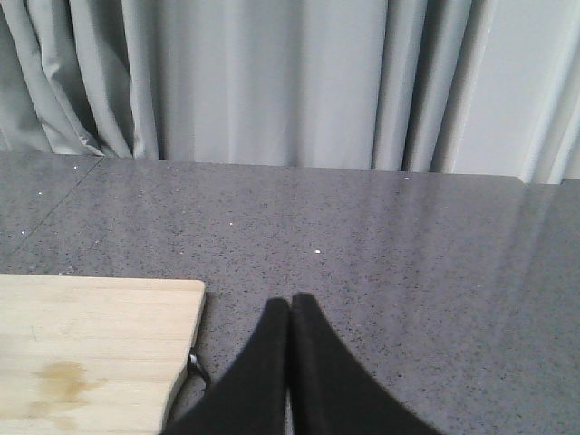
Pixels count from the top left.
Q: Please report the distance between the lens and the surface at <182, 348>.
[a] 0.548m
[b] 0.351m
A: b
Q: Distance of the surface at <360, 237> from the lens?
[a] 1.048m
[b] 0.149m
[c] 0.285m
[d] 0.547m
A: d
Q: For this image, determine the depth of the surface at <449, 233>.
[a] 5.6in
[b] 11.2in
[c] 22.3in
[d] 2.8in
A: c
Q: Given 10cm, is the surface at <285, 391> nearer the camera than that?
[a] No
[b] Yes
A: b
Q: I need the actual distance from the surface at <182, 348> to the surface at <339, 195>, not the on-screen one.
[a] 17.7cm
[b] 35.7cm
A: b
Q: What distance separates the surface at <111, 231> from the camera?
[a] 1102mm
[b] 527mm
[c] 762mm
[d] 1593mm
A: b
